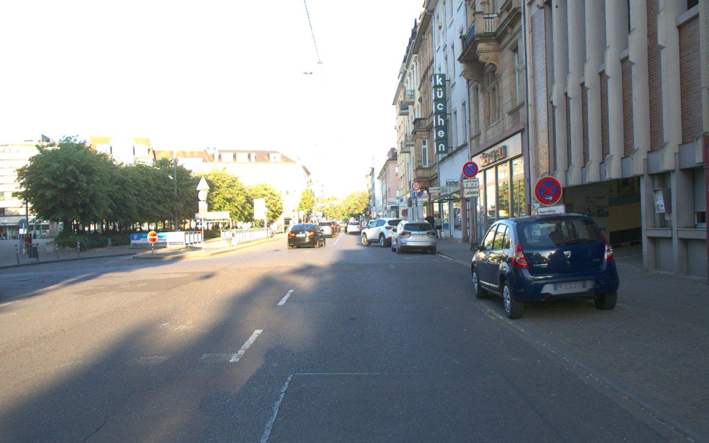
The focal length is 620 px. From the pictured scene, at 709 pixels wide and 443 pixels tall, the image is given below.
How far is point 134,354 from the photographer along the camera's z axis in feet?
24.4

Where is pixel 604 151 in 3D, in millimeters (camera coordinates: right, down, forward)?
(6638, -1780, 16255)

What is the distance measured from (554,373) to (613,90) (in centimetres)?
1068

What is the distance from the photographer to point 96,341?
27.8 feet

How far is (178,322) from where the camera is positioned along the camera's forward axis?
9780 mm

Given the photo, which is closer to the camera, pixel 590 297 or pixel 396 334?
pixel 396 334

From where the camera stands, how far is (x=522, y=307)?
940cm

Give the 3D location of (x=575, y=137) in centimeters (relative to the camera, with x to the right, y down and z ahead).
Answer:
(633, -230, 1759)

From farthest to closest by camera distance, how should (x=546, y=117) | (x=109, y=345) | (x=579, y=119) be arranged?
1. (x=546, y=117)
2. (x=579, y=119)
3. (x=109, y=345)

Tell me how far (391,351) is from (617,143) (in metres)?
10.3

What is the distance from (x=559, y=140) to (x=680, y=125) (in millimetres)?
6606

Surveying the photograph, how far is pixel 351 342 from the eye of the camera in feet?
25.6

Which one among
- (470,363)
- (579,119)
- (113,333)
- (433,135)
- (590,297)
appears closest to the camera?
(470,363)

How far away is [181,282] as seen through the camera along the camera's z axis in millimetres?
17055

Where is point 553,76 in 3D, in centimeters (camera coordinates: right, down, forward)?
(653, -454, 2017)

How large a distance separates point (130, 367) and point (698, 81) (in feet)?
36.5

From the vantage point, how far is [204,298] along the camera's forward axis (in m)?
13.0

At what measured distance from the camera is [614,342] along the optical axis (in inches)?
297

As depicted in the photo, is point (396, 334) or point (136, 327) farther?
point (136, 327)

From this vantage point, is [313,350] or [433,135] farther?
[433,135]

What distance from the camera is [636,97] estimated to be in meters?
13.8

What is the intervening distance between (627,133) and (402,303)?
25.0 feet

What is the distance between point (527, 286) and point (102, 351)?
5.99m
